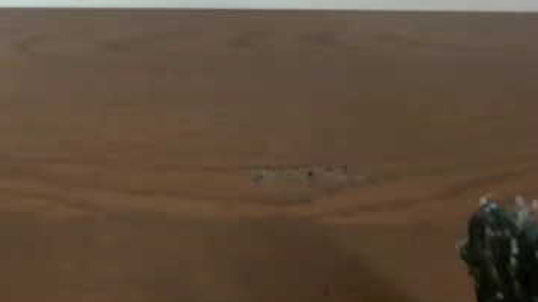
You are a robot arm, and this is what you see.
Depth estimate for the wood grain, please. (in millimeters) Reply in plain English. Around 408 millimeters.
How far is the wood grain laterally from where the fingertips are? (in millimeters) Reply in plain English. It's 115 millimeters to the left.
